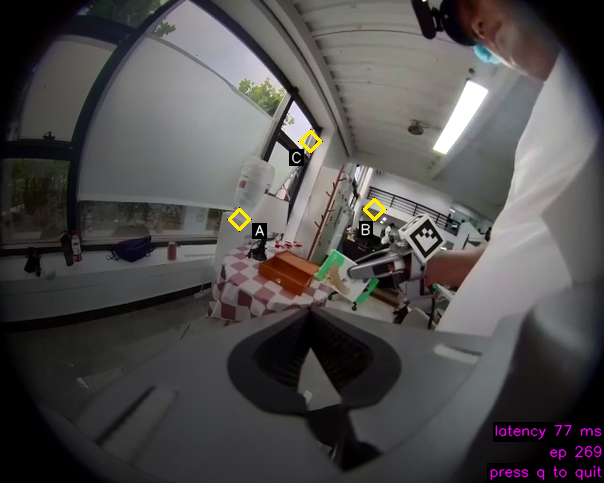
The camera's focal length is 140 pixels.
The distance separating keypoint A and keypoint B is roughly 5.35 metres.
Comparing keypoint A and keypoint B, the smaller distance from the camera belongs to keypoint A.
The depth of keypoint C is 2.25 metres.
